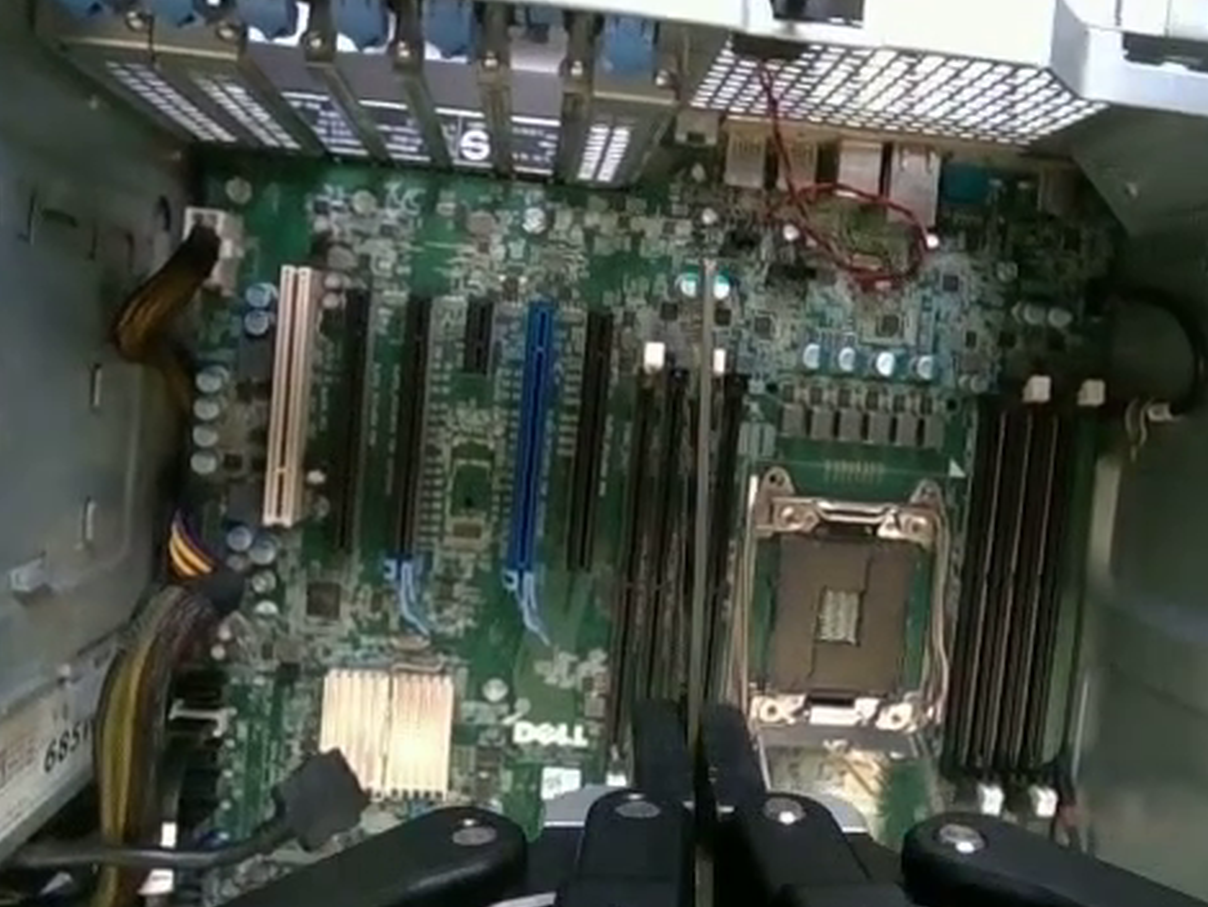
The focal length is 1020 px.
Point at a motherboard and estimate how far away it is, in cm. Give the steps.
Pixel: (549, 457)
Endpoints: (189, 496), (964, 500)
Apparent size = sqrt((964 - 189)^2 + (500 - 496)^2) = 775 px
Physical size: about 27.3 cm
Depth = focal length * physical size / apparent size = 1020 * 27.3 / 775 = 35.9 cm
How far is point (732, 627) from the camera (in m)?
0.36
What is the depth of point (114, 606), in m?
0.32
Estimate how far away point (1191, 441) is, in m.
0.33
